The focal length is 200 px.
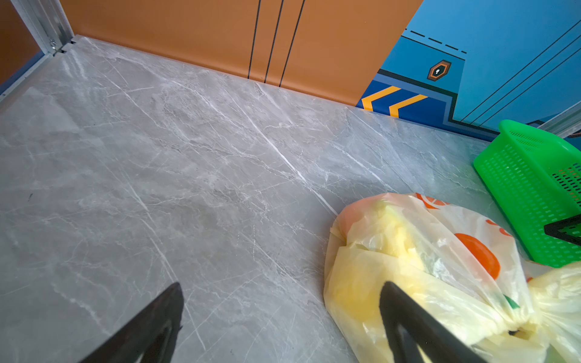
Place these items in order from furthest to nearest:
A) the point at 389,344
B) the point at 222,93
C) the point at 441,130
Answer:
the point at 441,130 > the point at 222,93 > the point at 389,344

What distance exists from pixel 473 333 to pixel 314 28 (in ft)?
1.47

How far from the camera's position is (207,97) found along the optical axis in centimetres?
35.9

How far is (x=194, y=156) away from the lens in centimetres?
29.2

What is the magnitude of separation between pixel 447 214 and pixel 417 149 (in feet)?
1.00

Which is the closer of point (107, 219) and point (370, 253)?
point (370, 253)

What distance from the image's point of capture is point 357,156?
0.40m

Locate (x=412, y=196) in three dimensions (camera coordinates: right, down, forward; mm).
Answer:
(151, 20, 237)

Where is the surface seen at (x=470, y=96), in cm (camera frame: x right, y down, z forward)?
(47.3, -19.3, 51.4)

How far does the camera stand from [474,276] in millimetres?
170

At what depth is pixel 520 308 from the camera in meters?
0.16

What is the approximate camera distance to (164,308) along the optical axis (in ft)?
0.24

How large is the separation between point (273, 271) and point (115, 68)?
0.39m

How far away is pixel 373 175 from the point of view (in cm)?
37.9

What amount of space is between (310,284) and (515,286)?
177mm

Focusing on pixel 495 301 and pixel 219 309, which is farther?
pixel 219 309

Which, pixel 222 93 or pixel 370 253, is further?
pixel 222 93

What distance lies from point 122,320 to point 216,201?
0.14m

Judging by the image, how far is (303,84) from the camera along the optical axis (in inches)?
18.64

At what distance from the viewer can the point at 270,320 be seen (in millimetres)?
216

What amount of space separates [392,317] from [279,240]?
0.19 m

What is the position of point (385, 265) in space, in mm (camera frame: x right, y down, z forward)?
(92, 73, 183)

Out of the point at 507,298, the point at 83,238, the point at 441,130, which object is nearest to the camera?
the point at 507,298
